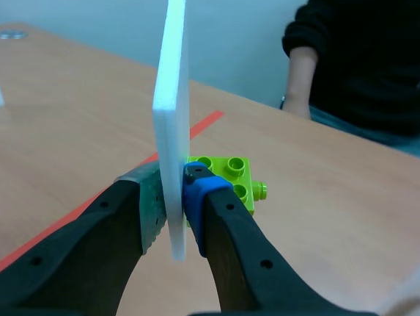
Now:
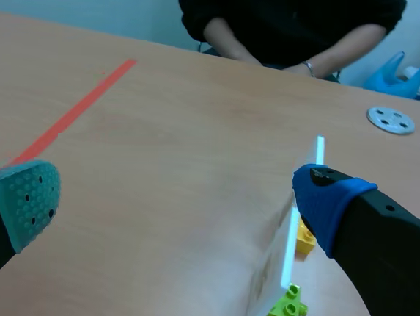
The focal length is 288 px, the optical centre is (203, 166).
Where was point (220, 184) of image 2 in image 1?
[302, 263]
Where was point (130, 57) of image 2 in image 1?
[218, 108]
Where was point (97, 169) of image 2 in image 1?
hidden
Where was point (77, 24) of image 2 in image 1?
hidden
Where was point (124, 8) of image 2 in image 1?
[215, 60]
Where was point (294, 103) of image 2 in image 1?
[392, 180]
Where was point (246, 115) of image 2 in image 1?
[335, 186]
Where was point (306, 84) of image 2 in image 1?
[407, 160]
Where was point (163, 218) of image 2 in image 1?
hidden
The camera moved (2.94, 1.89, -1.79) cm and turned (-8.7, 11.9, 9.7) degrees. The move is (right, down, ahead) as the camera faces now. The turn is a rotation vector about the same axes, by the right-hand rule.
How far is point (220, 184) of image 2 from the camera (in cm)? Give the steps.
Match in image 1: (302, 263)
Lens distortion: small
Corrected for the turn = (302, 263) rotated by (8.7, -11.9, -9.7) degrees = (247, 201)
Disparity in x = 247 − 220 = 27 px
Pixels from centre = 247 − 203 = 44 px
Depth = (focal length × move right − pixels from centre × move ahead) ÷ disparity = (288 × 2.94 − 44 × (-1.79)) ÷ 27 = (846.72 − (-78.76)) ÷ 27 = 925.48 ÷ 27 = 34.3 cm
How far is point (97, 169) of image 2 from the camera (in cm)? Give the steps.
Match in image 1: hidden, so can't triangulate
Depth ≈ 34.4 cm
